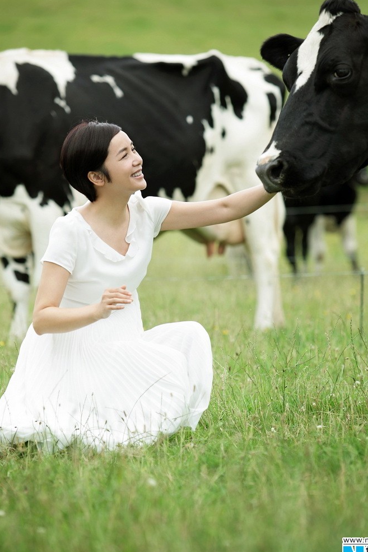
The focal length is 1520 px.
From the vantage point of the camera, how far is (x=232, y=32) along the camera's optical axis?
57.6 meters

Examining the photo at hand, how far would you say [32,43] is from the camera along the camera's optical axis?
5337 cm

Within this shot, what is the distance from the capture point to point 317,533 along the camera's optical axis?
184 inches

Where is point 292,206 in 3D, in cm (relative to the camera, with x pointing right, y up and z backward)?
(164, 105, -2285)

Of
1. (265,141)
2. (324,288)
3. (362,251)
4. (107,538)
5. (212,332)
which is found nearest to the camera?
(107,538)

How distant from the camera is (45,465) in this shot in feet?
20.3

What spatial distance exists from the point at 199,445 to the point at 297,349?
1810mm

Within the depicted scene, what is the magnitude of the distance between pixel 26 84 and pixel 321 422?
5.62m

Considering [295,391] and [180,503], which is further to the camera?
[295,391]

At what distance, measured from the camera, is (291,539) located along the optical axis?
462 centimetres

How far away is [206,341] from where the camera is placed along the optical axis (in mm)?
7341

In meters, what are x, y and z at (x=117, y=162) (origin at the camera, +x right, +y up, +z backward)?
(-0.30, 0.51, -6.77)

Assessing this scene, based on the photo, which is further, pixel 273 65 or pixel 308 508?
pixel 273 65

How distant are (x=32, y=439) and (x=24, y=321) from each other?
5.86 m

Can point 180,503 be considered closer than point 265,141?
Yes

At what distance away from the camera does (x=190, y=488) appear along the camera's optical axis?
568 cm

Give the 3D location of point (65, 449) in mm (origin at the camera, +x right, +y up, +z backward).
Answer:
(-527, -770, -6739)

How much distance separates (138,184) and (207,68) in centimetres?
675

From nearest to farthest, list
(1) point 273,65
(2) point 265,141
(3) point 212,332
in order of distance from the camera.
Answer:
1. (1) point 273,65
2. (3) point 212,332
3. (2) point 265,141

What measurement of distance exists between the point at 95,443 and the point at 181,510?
146 cm

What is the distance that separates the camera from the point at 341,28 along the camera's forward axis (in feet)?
23.0

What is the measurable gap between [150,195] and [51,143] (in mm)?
1455

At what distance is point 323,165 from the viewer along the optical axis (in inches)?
276
